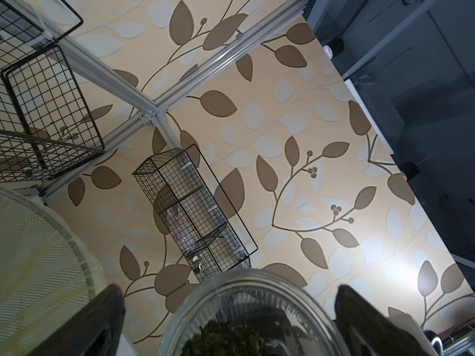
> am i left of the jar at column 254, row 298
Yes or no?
Yes
